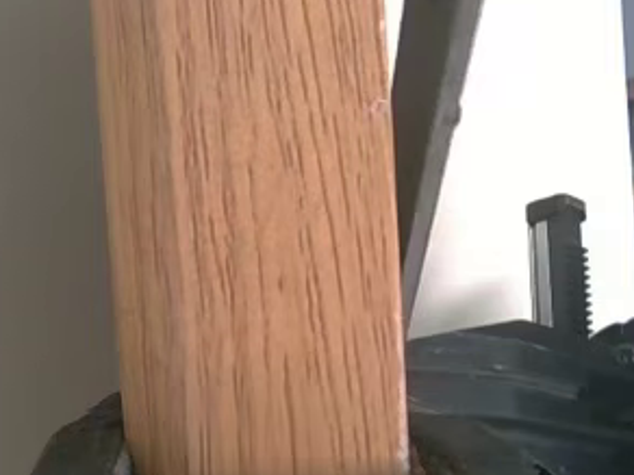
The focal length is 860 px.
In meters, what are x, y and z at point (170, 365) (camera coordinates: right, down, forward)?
(-0.013, 0.011, 0.074)

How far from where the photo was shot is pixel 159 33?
7.8 cm

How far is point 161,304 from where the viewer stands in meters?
0.075

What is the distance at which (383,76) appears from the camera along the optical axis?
0.271 feet

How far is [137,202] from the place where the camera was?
0.079 metres

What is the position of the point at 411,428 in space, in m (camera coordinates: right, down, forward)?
(0.009, 0.020, 0.088)

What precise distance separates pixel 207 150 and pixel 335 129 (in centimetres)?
1.2

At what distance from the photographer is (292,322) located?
75 mm

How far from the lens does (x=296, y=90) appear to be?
79 mm

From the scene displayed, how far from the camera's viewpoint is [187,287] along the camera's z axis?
74mm

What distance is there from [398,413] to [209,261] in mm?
22

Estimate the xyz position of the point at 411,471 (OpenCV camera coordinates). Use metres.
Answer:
(0.009, 0.022, 0.080)

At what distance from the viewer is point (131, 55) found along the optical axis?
8.0cm

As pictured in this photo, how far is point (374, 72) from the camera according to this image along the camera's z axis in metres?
0.082
